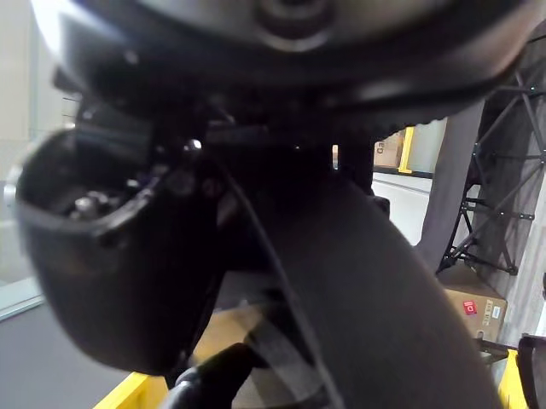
Next: the spot at pixel <229, 296> or the spot at pixel <520, 24>, which is closer to the camera? the spot at pixel <520, 24>
Next: the spot at pixel <160, 308> or the spot at pixel <368, 179>, which is closer to the camera? the spot at pixel <160, 308>
Tell me how far into the scene the spot at pixel <311, 190> sits, measured from the camera. 6.4 centimeters
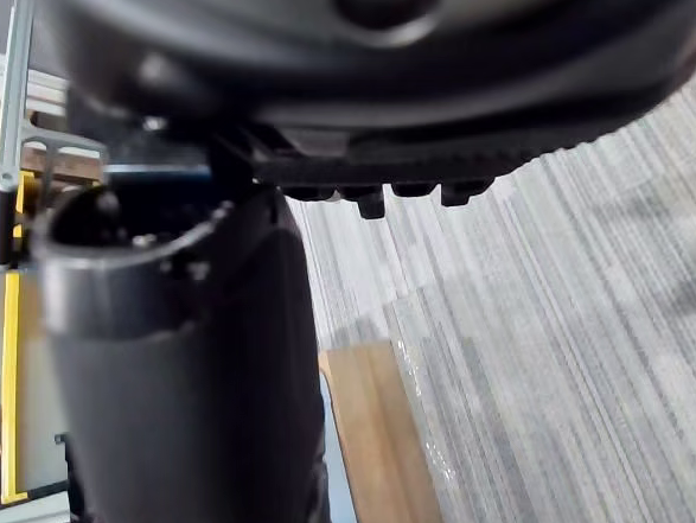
Next: the spot at pixel <653, 324> or the spot at pixel <152, 161>, which is closer to the camera? the spot at pixel <152, 161>
Next: the spot at pixel <342, 396> or the spot at pixel <394, 259>, which is closer to the camera? the spot at pixel <342, 396>
Tell me how far into the scene the spot at pixel <255, 94> sits, measured from the camera. 4.8 centimeters
